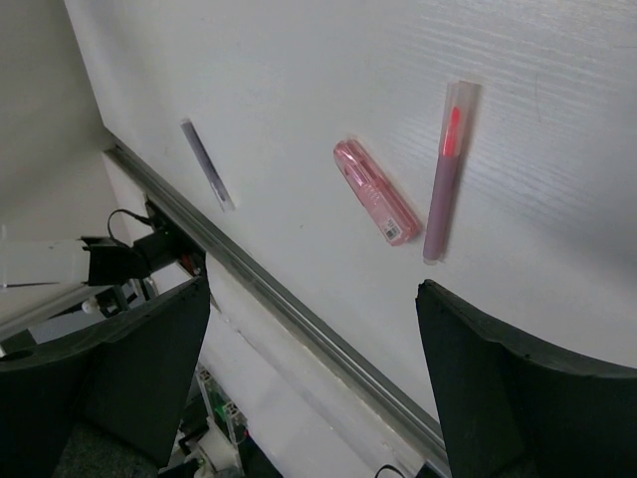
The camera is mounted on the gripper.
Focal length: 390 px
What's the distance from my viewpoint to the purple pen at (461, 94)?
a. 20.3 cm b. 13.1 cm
a. 20.3 cm
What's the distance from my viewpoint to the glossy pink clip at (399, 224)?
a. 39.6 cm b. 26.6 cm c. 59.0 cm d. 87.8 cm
b. 26.6 cm
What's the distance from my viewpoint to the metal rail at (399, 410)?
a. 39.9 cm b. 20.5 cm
a. 39.9 cm
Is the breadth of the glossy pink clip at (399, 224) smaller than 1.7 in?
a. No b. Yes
b. Yes
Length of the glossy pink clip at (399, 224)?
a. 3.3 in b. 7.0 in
a. 3.3 in
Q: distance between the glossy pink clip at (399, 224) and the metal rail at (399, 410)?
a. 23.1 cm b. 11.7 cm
a. 23.1 cm
